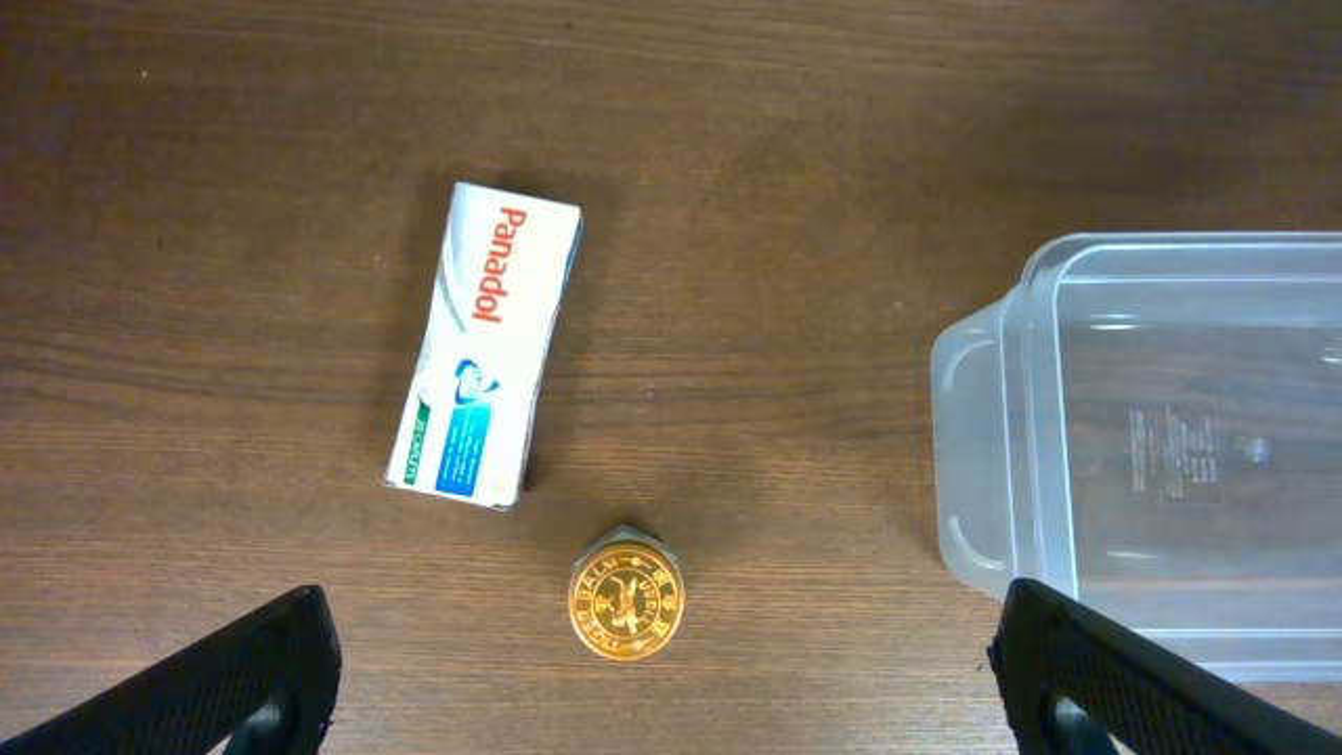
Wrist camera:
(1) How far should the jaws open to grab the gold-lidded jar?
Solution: about 0.042m
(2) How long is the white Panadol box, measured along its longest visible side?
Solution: about 0.120m
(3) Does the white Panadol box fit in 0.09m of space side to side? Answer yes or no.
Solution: yes
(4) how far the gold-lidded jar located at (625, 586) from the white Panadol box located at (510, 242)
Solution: about 0.138m
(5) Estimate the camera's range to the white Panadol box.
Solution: about 0.267m
